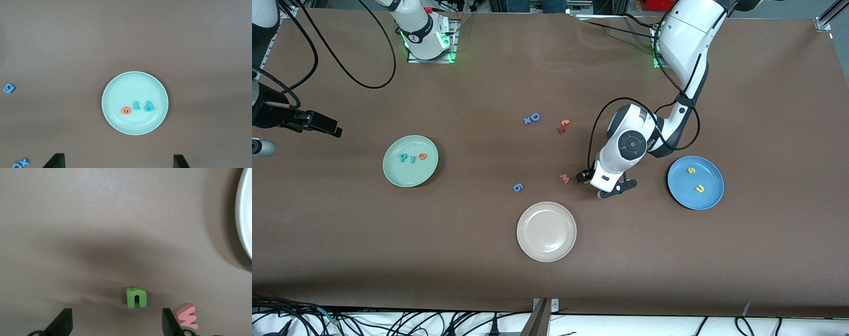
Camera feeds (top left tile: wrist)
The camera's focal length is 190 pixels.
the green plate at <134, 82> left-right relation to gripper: right
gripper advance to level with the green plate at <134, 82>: 39.7 centimeters
